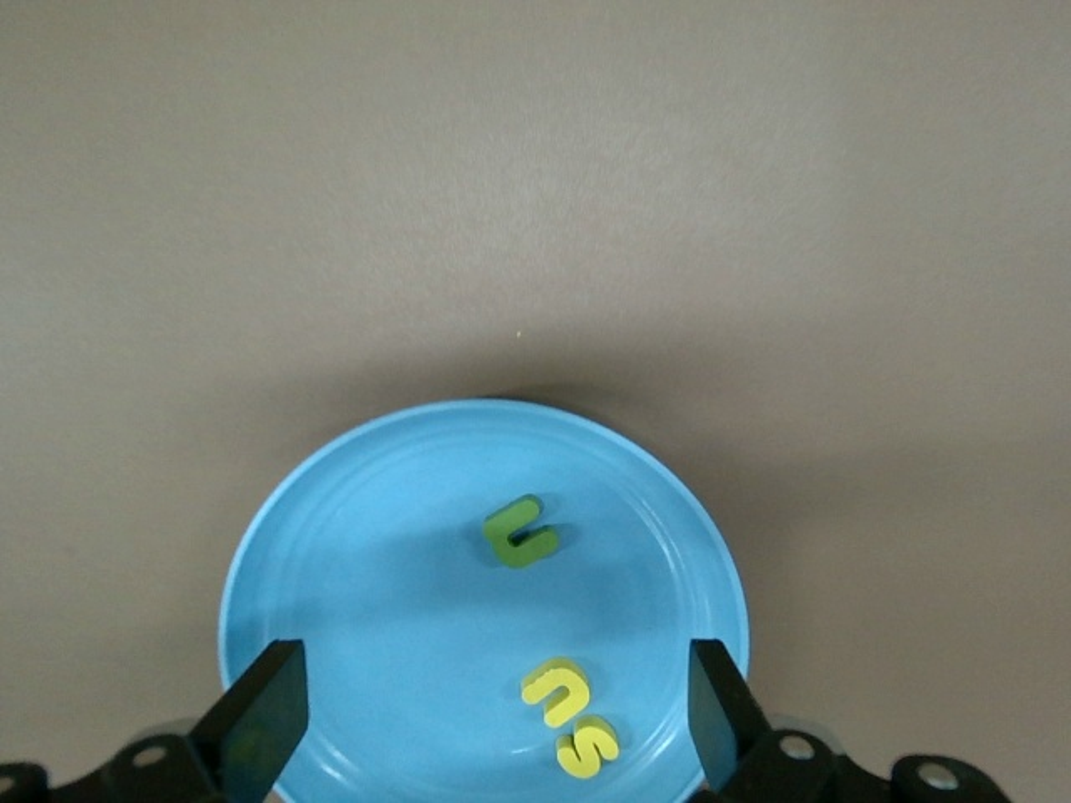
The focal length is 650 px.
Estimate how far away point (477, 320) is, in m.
0.245
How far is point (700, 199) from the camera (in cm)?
23.8
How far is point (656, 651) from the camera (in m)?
0.260
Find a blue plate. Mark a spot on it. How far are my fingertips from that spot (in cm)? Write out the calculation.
Where the fingertips would meet: pixel (500, 653), depth ≈ 16.4 cm
Blue plate: pixel (365, 559), depth ≈ 25.5 cm
Ahead = object depth - fingertip depth = 25.5 - 16.4 = 9.1 cm
Right of the fingertips ≈ -5.9 cm
Down from the fingertips ≈ -0.3 cm
Total distance = √(ahead² + right² + down²) = √(9.1² + (-5.9)² + (-0.3)²) = 10.8 cm
